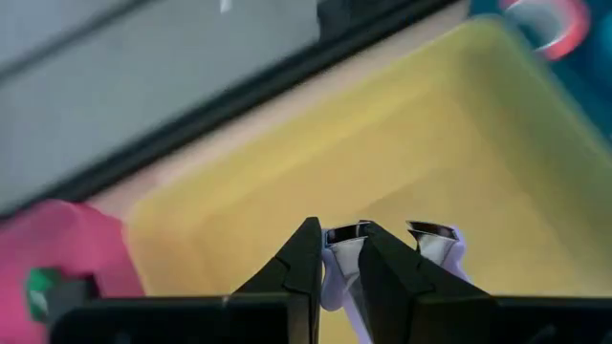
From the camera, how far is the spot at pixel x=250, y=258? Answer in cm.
around 23.6 cm
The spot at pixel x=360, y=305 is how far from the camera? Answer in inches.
around 3.9 in
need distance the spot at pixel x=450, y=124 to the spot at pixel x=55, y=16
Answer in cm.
around 41.7 cm
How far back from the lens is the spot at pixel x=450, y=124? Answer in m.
around 0.240 m
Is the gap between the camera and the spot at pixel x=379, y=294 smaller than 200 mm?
yes
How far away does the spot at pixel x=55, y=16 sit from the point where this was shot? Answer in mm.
around 333 mm
